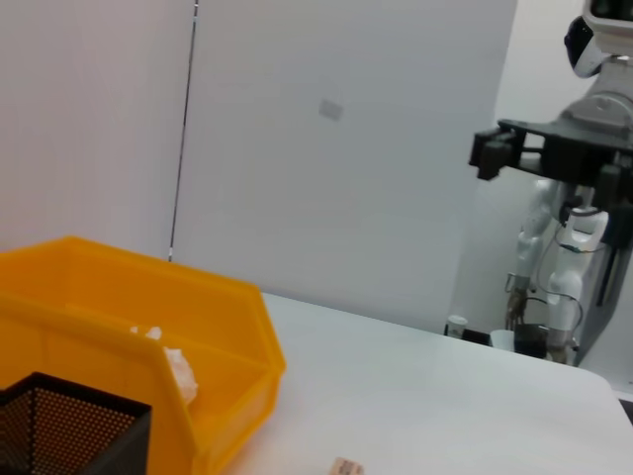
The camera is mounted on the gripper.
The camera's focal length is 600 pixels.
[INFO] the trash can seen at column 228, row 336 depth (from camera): 19.3 inches.
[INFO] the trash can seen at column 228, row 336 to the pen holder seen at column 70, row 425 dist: 7.0 inches.
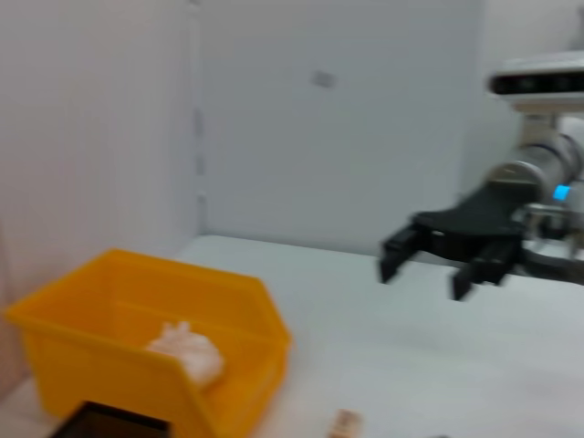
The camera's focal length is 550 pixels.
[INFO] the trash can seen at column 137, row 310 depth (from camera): 23.6 inches.
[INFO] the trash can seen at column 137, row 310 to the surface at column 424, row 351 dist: 12.6 inches.
